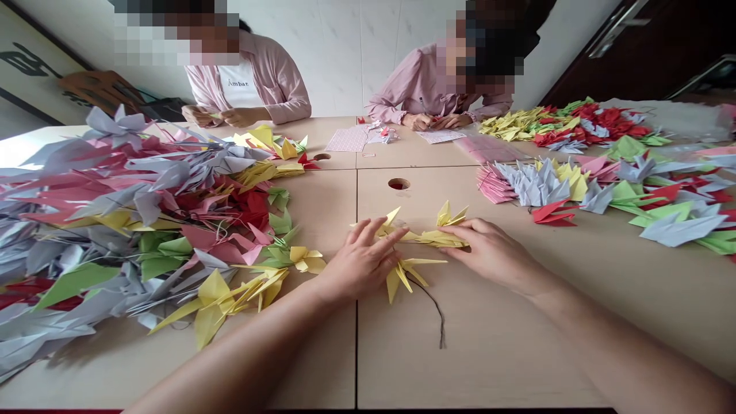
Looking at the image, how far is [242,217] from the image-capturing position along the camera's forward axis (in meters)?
0.330

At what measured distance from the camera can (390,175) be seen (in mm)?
471

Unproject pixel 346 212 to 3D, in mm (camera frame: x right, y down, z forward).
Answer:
(-33, 13, 376)

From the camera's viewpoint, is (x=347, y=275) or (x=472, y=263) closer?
(x=347, y=275)

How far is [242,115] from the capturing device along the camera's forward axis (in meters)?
0.651

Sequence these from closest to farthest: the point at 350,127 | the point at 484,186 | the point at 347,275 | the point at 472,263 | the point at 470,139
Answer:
the point at 347,275 → the point at 472,263 → the point at 484,186 → the point at 470,139 → the point at 350,127

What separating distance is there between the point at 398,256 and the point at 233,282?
0.264 m

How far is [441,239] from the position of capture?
0.983 ft

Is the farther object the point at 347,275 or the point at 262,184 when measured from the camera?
the point at 262,184

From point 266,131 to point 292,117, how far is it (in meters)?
0.239

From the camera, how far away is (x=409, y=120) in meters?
0.679

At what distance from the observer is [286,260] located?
0.285 meters

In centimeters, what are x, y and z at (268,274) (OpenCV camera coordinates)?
(-13.7, 12.9, 26.5)

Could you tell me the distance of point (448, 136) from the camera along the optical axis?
60.3cm

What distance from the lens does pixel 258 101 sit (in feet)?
2.441

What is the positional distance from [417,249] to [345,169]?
33.5cm

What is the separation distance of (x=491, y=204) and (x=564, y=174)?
0.641 ft

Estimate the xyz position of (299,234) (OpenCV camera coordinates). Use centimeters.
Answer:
(-11.7, 6.7, 34.1)

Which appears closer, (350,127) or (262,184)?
(262,184)

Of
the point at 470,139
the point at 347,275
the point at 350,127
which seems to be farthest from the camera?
the point at 350,127

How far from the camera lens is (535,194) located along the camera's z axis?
1.244ft

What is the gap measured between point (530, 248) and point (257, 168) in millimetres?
533

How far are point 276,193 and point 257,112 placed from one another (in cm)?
55.9
